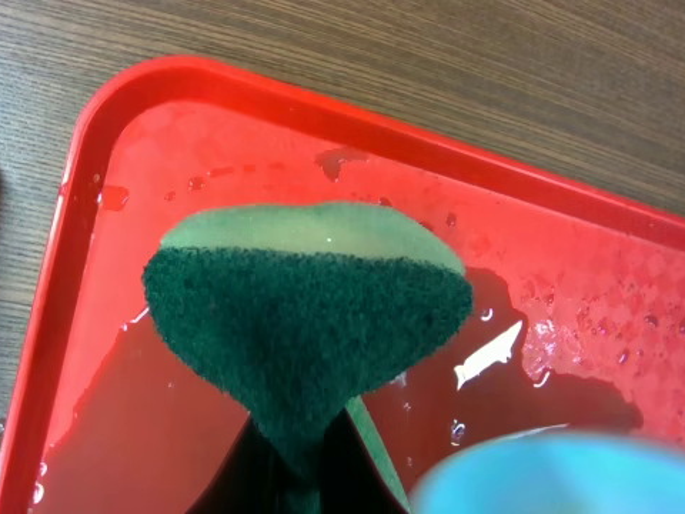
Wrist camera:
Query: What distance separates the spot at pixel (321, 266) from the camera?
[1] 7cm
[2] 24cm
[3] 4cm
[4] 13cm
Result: [1]
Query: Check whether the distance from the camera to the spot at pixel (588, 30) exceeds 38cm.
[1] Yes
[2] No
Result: [2]
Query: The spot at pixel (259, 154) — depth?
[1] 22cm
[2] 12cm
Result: [1]
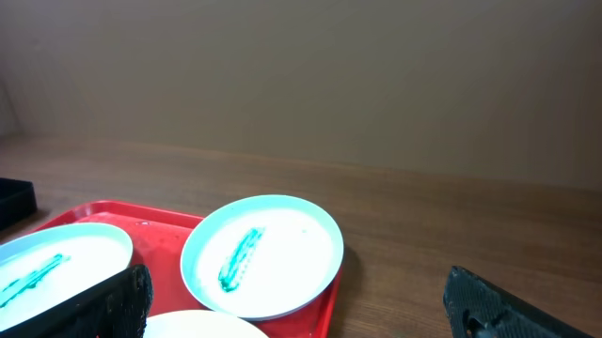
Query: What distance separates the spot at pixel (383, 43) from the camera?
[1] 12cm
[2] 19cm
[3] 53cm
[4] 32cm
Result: [3]
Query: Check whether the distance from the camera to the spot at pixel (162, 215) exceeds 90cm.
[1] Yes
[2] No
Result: [2]
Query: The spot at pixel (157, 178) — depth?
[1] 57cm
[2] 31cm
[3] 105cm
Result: [1]
